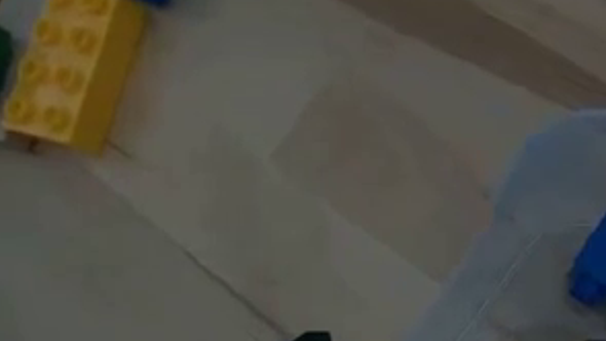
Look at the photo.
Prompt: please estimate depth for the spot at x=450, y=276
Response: 229 millimeters

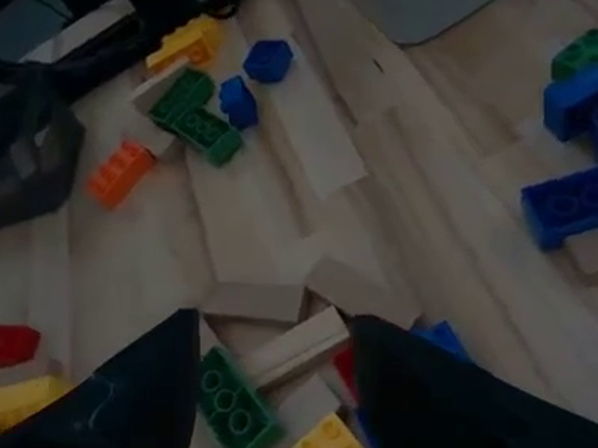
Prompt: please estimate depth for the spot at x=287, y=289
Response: 341 millimeters

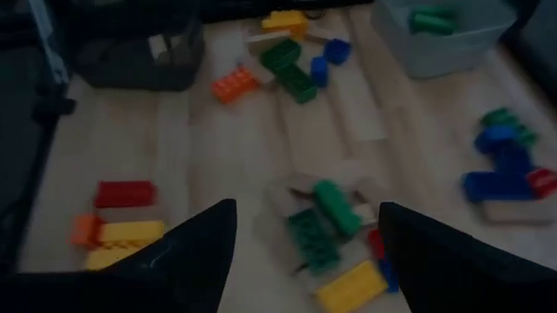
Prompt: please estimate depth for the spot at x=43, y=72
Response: 505 millimeters

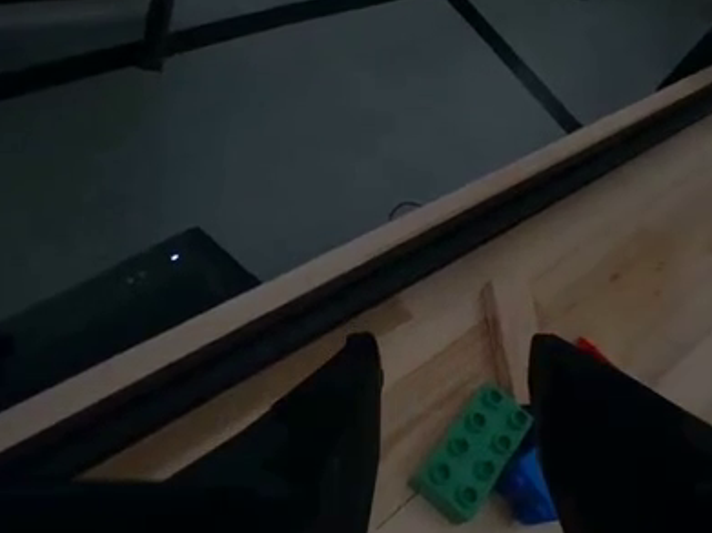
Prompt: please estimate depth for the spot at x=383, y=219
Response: 1378 millimeters

